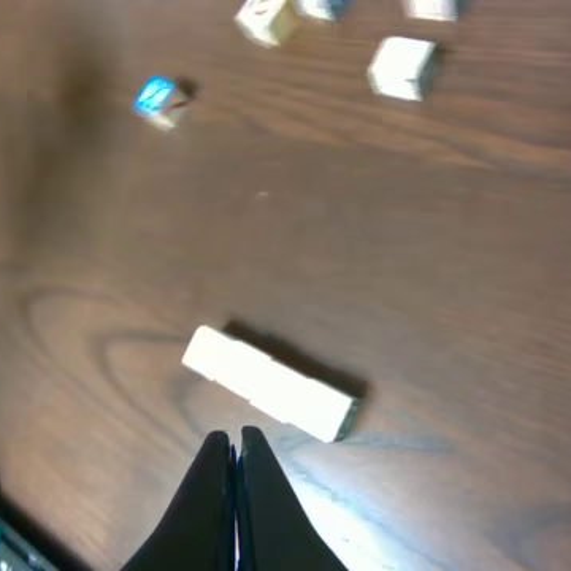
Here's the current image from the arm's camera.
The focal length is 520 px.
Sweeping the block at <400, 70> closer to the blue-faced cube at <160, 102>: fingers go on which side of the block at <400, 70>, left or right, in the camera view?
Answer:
right
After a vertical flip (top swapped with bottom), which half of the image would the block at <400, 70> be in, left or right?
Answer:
right
